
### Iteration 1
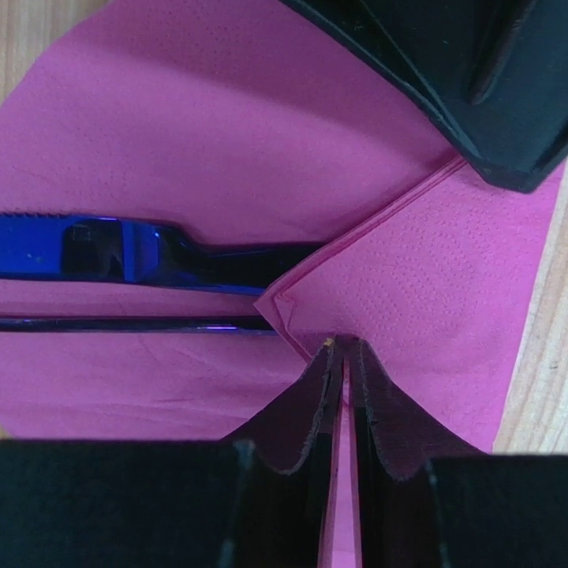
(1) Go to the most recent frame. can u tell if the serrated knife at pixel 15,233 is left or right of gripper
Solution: left

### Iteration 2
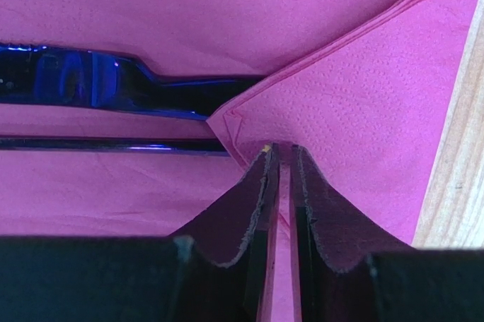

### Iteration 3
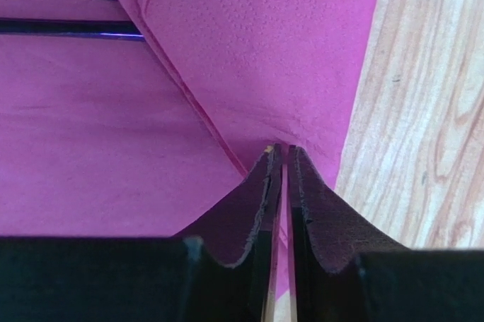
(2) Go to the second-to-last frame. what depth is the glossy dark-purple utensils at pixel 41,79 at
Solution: 14 cm
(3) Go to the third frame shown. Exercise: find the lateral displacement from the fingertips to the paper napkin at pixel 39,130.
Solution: left 8 cm
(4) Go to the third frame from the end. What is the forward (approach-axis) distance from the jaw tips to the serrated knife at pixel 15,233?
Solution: 2 cm
